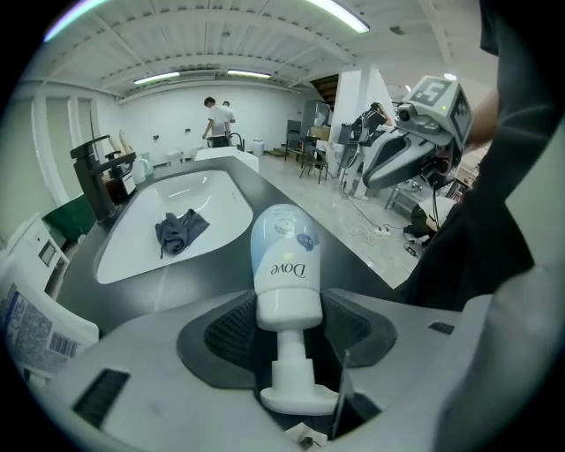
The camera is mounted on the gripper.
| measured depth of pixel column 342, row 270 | 0.143 metres. |
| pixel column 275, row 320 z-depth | 0.069 metres. |
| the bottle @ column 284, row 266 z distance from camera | 0.093 metres. |
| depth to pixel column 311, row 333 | 0.093 metres. |
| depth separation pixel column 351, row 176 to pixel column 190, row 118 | 0.880 metres. |
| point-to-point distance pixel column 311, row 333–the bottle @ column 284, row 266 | 0.065 metres. |
